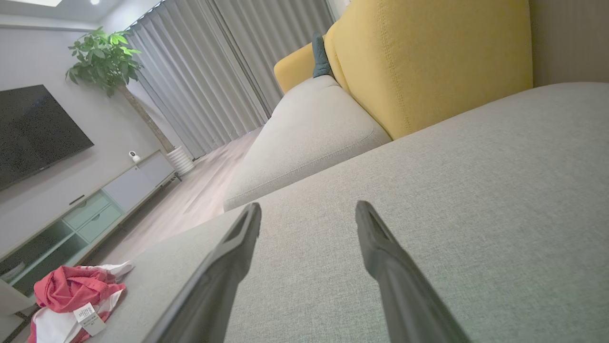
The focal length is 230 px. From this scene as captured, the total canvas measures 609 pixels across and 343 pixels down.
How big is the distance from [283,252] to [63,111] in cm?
324.9

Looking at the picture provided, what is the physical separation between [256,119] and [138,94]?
175.9 centimetres

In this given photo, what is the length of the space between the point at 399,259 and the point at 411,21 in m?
0.539

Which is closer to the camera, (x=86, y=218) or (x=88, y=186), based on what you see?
(x=86, y=218)

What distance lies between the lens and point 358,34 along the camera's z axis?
1.940ft

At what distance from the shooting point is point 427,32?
44.8 cm

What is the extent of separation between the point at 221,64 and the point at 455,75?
3.697 meters

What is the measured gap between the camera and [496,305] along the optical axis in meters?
0.163

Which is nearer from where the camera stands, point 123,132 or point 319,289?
point 319,289

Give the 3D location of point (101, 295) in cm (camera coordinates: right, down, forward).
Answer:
(-36.1, 18.5, 40.0)

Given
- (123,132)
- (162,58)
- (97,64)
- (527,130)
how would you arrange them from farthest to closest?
(162,58) > (123,132) > (97,64) > (527,130)

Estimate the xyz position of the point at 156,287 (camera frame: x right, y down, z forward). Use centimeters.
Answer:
(-25.6, 16.6, 39.8)

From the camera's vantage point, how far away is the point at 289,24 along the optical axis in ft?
10.464

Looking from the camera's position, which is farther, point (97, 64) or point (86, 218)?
point (97, 64)

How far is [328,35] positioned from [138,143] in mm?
2844

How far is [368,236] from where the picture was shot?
0.285 feet

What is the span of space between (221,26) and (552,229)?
4.032 meters

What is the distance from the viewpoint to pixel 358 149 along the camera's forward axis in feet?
2.083

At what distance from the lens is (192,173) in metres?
3.221

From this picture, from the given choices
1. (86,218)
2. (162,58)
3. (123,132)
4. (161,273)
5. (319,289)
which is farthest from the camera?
(162,58)

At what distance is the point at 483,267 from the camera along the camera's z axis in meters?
0.187

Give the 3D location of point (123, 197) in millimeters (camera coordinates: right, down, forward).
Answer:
(-1813, 67, 2302)

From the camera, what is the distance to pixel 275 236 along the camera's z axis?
350 mm
